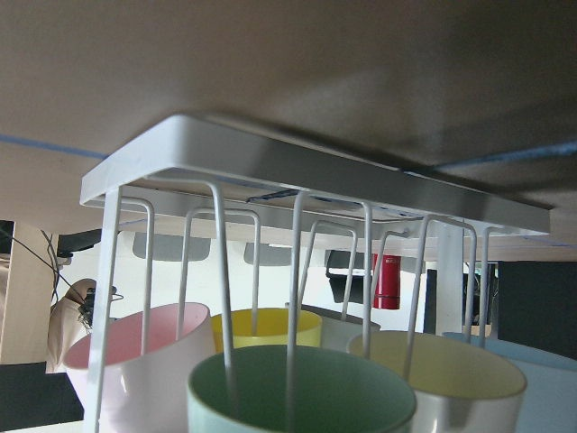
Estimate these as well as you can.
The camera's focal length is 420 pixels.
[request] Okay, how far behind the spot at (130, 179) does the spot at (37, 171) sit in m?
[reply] approximately 0.066 meters
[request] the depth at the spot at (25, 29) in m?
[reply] approximately 0.077 meters
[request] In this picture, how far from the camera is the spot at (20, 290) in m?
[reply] approximately 1.011 meters
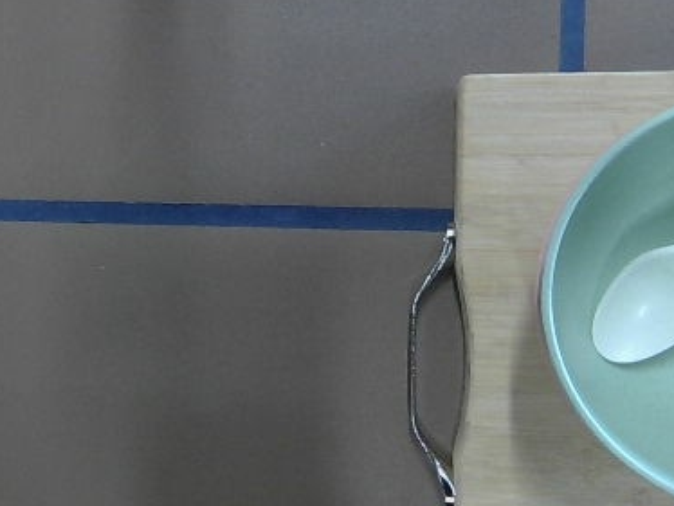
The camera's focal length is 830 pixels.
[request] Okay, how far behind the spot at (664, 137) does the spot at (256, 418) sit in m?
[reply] approximately 0.081 meters
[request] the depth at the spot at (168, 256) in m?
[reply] approximately 0.371 meters
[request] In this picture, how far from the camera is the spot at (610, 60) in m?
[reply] approximately 0.365 meters
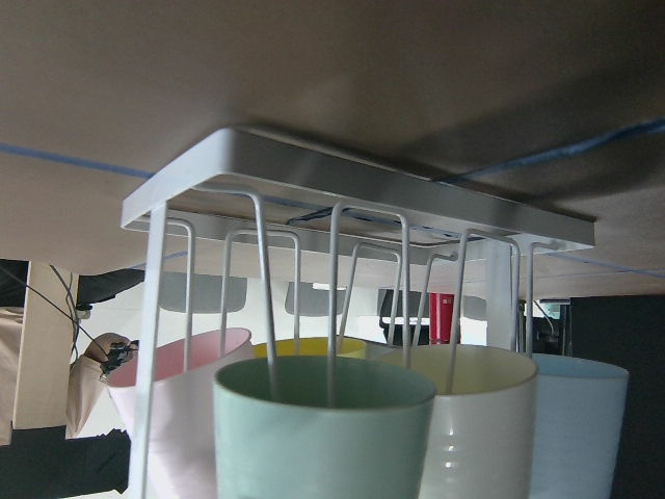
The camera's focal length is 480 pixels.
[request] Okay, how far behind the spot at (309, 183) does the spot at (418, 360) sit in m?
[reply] approximately 0.084 meters
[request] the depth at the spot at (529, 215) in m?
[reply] approximately 0.239 meters
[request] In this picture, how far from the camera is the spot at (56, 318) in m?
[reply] approximately 1.068 meters
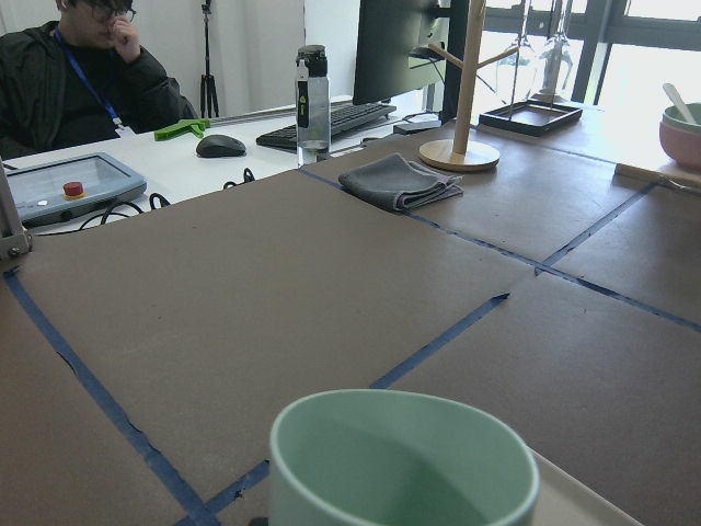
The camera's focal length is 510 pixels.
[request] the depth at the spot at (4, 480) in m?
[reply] approximately 0.291 meters
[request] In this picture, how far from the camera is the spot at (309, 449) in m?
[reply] approximately 0.165 meters
